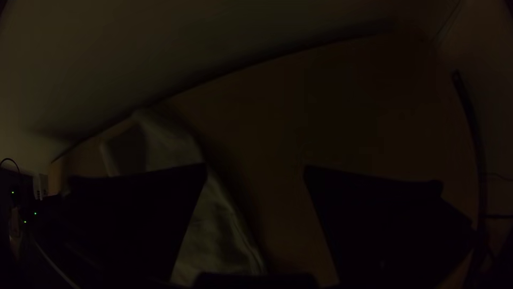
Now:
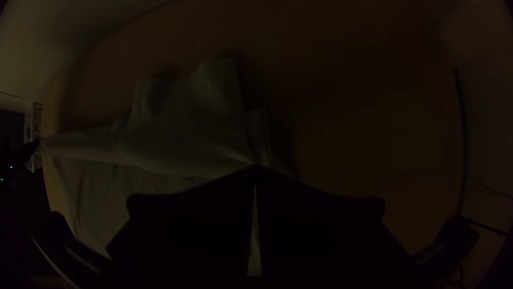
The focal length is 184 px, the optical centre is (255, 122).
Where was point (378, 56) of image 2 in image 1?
[387, 156]
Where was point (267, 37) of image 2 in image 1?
[250, 166]
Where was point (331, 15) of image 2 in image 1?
[327, 113]
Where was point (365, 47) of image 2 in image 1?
[371, 150]
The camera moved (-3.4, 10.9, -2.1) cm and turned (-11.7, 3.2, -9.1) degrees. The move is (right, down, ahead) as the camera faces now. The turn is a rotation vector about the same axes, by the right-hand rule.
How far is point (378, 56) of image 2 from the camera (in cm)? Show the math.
In image 1: (387, 156)
Lens distortion: too large to triangulate
Depth by eye ≈ 18.8 cm
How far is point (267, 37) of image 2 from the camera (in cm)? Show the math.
In image 1: (250, 166)
Lens distortion: too large to triangulate
Depth by eye ≈ 21.1 cm
